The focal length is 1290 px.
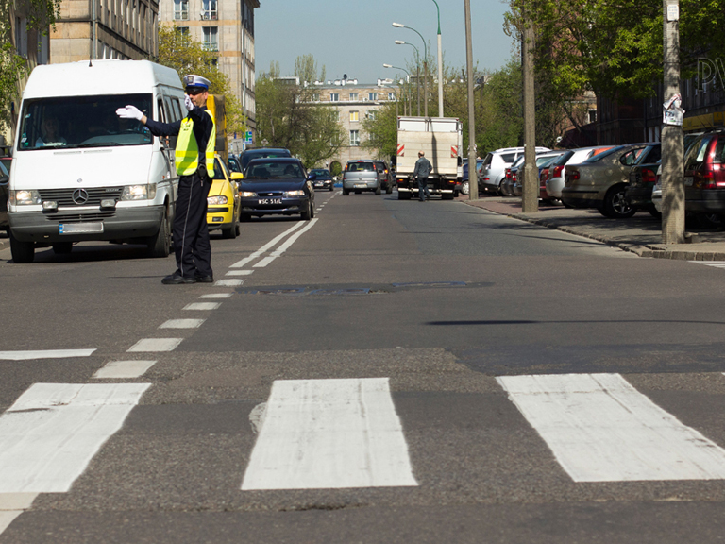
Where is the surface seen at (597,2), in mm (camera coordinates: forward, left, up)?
(26366, -4779, 5493)

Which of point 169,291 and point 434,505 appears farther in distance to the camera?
point 169,291

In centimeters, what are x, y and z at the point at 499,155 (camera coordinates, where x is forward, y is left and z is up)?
(5249, -558, 474)

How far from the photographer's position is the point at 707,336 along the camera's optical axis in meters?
8.74

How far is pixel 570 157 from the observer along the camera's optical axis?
117ft

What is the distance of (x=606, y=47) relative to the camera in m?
28.1

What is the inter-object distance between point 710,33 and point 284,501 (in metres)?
20.2

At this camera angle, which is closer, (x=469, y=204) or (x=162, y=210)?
(x=162, y=210)

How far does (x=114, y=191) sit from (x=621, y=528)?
45.9 feet

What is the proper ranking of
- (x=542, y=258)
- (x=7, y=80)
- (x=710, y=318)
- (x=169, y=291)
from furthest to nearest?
(x=7, y=80), (x=542, y=258), (x=169, y=291), (x=710, y=318)

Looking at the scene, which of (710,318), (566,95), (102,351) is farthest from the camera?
(566,95)

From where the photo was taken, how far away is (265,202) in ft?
103

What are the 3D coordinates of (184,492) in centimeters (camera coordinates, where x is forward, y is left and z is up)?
(467, 65, -80)

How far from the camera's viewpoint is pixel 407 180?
2022 inches

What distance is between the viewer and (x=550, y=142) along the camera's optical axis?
3053 inches

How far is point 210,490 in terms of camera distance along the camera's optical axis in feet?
15.4

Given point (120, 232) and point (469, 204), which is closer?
point (120, 232)

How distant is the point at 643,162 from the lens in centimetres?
2751

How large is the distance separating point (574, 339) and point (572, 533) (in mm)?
4581

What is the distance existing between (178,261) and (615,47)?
16.7 m

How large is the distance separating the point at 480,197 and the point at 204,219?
42.1m

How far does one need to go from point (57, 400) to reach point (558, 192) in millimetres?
30583

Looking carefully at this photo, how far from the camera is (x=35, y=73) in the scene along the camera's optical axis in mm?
18590
